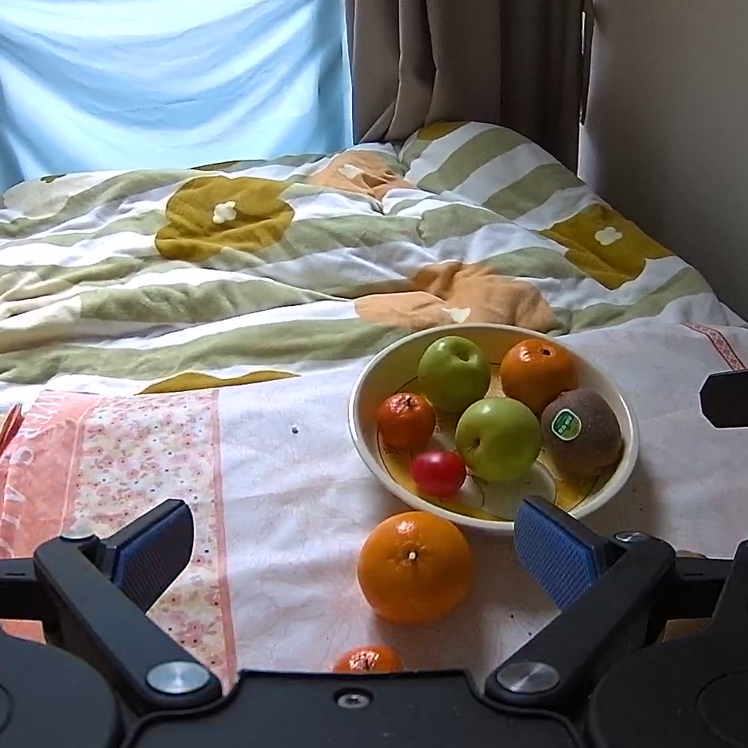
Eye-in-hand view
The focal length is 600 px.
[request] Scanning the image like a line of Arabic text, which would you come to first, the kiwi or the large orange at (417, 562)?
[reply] the kiwi
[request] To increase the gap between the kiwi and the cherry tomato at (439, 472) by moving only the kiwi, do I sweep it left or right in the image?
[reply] right
